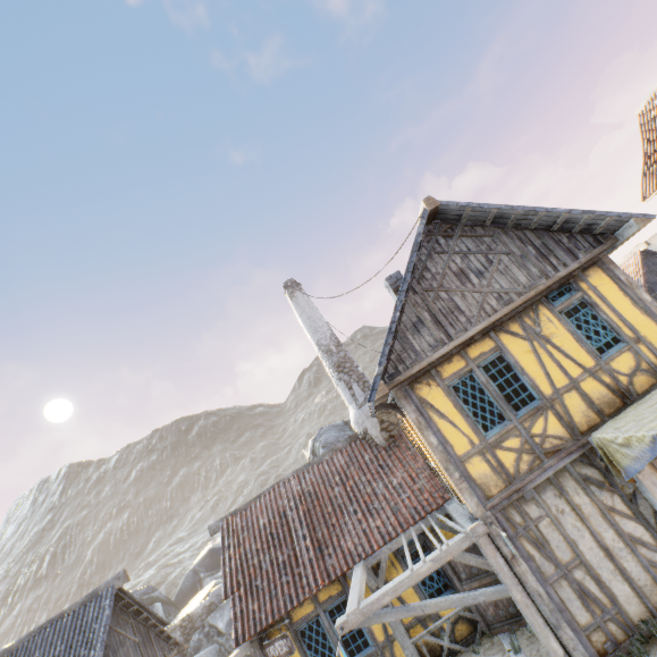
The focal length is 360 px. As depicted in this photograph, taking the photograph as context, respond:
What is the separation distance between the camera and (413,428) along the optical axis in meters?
8.37

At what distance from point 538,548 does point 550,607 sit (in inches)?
36.9

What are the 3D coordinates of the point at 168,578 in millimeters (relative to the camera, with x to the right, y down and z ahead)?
(-19478, 30597, 45357)

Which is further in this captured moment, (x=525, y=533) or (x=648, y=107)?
(x=648, y=107)

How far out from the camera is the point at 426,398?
775cm

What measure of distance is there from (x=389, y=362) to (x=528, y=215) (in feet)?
14.7

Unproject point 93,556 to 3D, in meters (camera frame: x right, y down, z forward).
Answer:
(-49.78, 48.57, 79.34)

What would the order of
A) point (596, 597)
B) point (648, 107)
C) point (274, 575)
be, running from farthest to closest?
point (648, 107)
point (274, 575)
point (596, 597)

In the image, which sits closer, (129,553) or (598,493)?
(598,493)

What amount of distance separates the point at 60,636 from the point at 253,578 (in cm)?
611

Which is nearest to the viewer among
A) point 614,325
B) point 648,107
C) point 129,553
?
point 614,325

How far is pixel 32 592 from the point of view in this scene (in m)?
77.6

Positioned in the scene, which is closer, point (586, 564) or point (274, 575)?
point (586, 564)

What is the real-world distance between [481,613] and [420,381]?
6.10 m

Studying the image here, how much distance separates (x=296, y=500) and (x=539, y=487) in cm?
731

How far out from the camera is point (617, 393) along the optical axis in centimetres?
725

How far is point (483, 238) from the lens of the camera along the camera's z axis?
8382 mm

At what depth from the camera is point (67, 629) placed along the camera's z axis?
11046mm

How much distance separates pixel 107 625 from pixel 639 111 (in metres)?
24.9

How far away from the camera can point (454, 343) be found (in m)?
7.71

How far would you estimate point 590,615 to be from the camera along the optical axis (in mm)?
6323

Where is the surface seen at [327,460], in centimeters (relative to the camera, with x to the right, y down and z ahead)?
(-1, 450, 1244)

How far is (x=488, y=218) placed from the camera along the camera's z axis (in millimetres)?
8138
